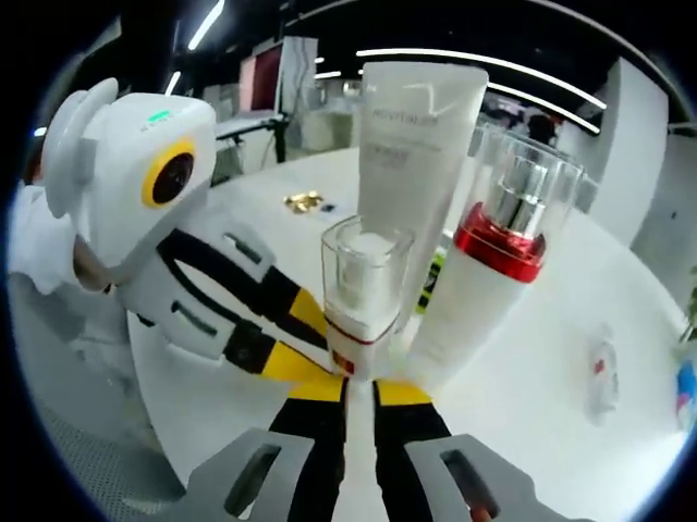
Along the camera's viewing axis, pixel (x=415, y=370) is 14.0 cm out.
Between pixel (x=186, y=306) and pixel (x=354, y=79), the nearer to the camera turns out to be pixel (x=186, y=306).
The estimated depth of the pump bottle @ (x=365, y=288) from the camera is 8.4 cm.
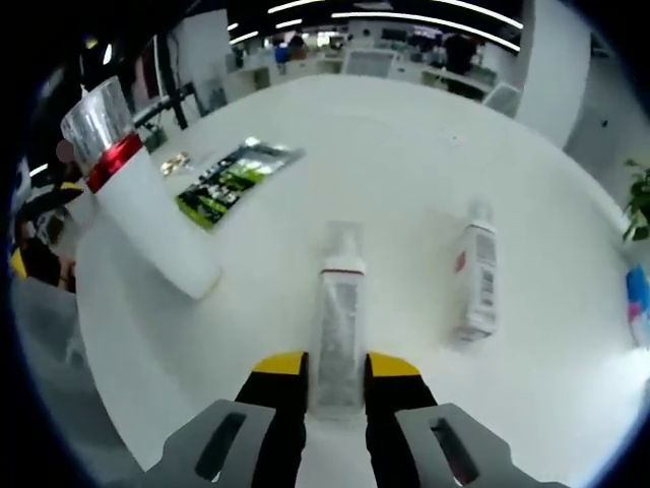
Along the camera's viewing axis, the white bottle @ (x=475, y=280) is 11.9 cm out.
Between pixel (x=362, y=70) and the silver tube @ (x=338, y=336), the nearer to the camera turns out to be the silver tube @ (x=338, y=336).
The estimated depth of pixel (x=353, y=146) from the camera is 26.8 cm.
